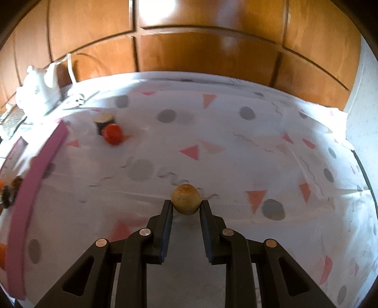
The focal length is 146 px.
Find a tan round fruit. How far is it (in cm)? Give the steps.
Pixel: (186, 199)
Edge pixels: (173, 191), (199, 207)
Apparent size = sqrt((199 - 173)^2 + (207 - 191)^2) = 31 px
Actual size ≈ 2.5 cm
Depth = focal length * actual size / apparent size = 146 * 2.5 / 31 = 11.8 cm
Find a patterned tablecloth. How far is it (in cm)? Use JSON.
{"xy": [236, 132], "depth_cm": 20.9}
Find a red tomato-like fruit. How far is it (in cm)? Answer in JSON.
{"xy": [113, 134], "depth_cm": 17.6}
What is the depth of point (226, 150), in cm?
18.6
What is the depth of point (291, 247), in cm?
10.1
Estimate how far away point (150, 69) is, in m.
0.336
